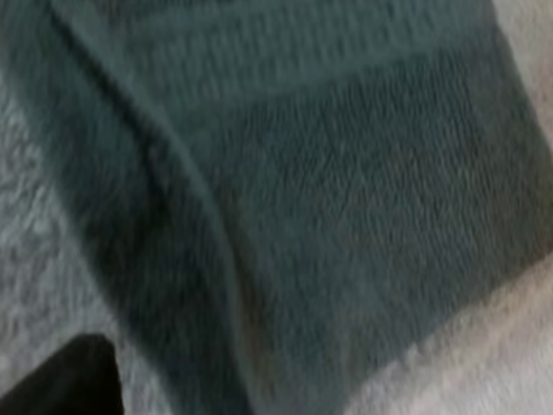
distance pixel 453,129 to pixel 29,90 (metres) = 0.136
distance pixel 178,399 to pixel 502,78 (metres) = 0.157
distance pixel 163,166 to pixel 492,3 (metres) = 0.143
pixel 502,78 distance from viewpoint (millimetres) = 272
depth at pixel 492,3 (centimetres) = 26.9
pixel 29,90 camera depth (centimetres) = 17.3
